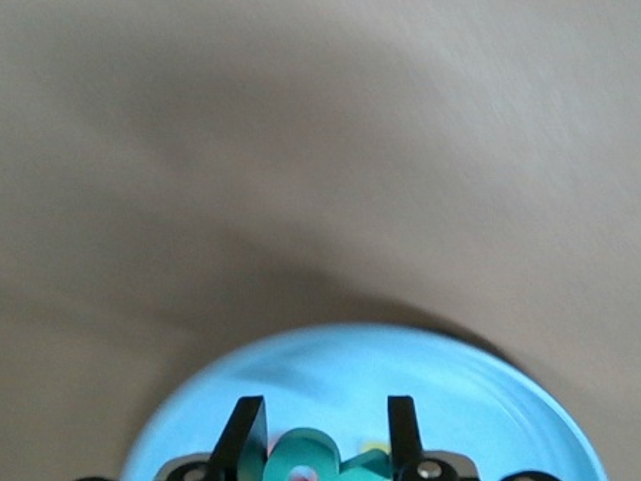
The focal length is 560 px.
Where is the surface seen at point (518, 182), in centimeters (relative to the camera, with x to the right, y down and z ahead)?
(7.4, -2.2, 20.0)

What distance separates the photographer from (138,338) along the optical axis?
0.755 ft

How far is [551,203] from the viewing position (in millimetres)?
201

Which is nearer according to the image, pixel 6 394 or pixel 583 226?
pixel 583 226

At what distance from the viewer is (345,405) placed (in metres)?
0.23

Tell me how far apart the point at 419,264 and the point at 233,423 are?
0.319 ft

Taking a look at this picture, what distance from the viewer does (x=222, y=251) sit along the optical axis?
0.22 m

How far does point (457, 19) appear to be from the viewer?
0.19 m

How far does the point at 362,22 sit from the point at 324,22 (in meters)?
0.01

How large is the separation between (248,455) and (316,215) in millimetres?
96

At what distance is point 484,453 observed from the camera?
0.23 m

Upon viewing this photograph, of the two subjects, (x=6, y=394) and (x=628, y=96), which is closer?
(x=628, y=96)

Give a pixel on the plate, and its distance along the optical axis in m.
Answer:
(501, 414), 0.222 m

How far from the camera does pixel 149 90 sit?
20.1 centimetres

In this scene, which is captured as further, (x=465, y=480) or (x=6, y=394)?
(x=6, y=394)

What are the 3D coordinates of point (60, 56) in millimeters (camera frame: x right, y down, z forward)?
(-92, -65, 200)

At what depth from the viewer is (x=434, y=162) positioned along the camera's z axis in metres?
0.20

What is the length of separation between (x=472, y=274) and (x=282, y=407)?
93mm
